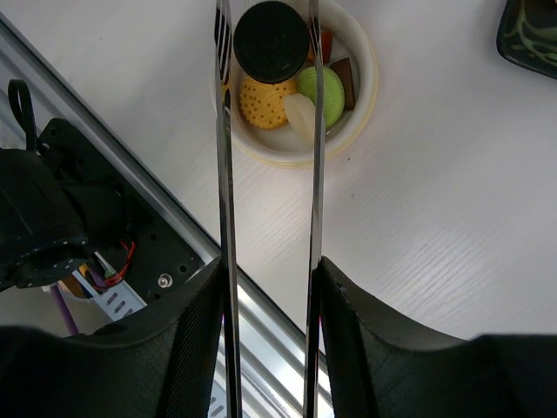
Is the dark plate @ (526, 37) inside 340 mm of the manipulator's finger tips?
yes
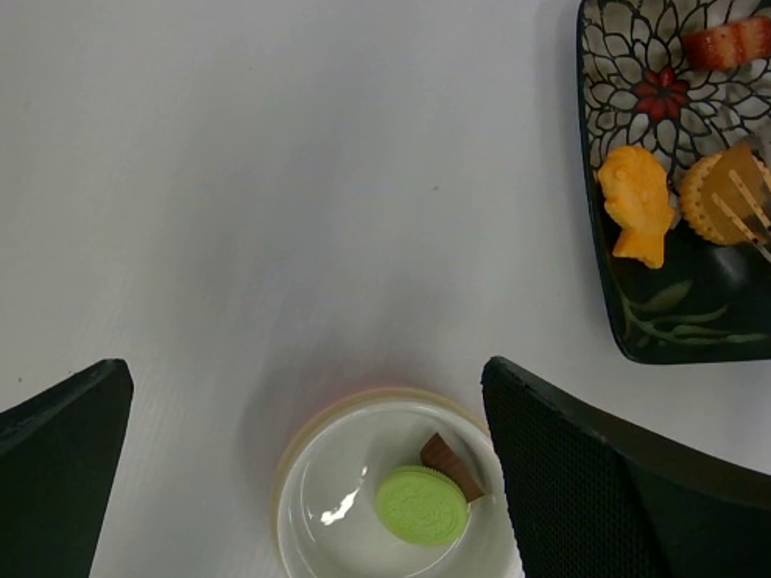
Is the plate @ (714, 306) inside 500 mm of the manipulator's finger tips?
yes
